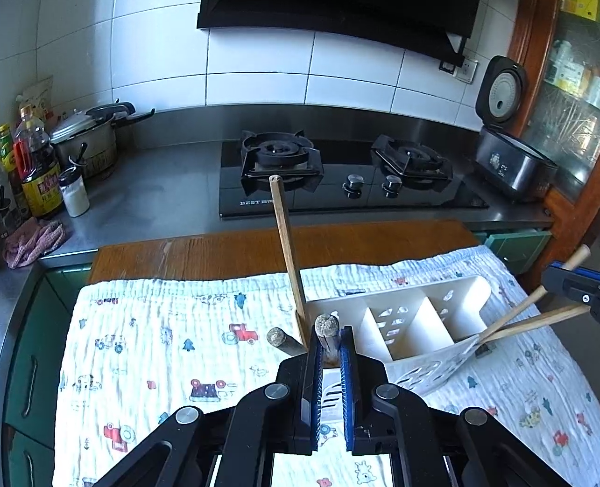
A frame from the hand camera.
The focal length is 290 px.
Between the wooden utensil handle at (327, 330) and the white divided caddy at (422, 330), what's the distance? 18.4 centimetres
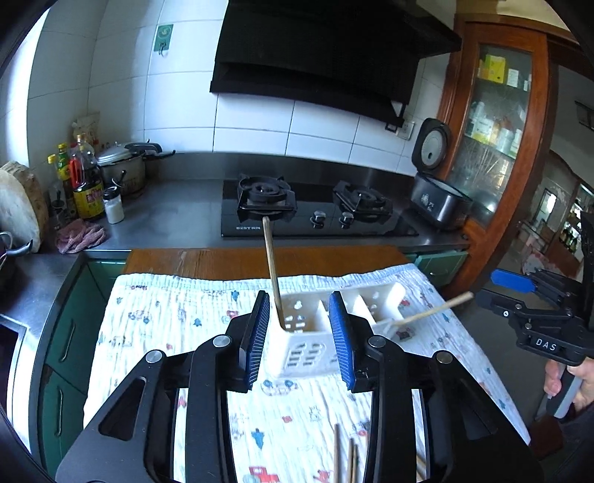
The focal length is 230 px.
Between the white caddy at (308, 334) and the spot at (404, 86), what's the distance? 112.3 centimetres
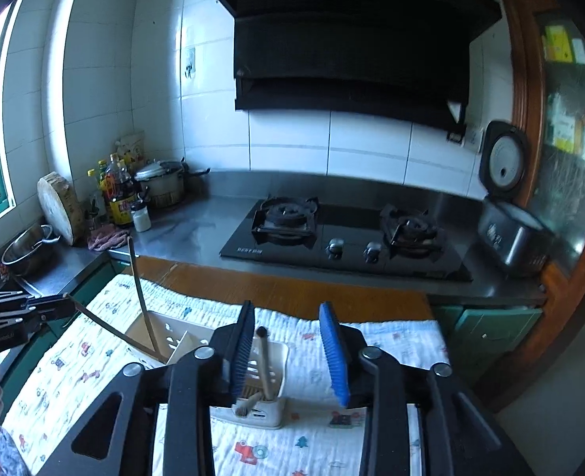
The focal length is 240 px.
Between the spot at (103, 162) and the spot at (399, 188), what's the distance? 123.1 centimetres
